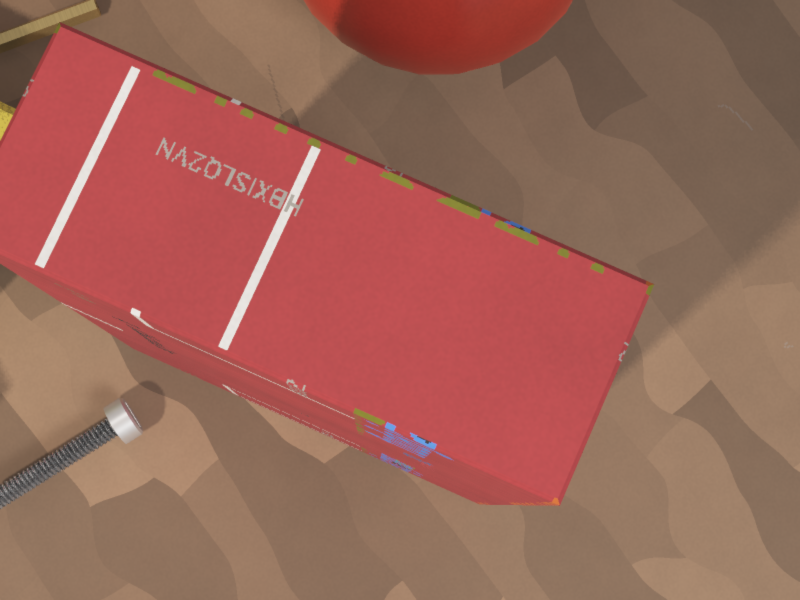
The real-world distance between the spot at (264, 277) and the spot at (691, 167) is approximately 21.1 cm.
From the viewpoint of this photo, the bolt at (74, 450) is 38.8 cm away.
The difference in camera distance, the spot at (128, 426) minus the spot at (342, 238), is 15.8 cm.
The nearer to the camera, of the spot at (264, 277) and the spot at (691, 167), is the spot at (264, 277).
